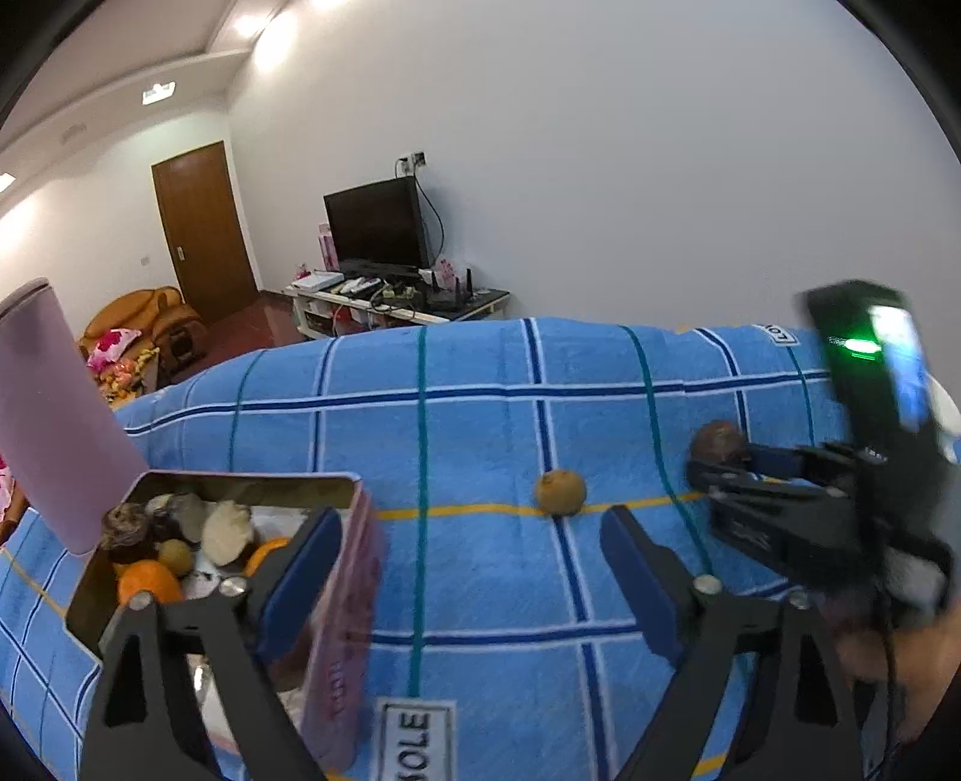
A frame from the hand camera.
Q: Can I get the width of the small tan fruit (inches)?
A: 1.2 inches.
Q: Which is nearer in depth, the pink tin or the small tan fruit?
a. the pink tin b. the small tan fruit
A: a. the pink tin
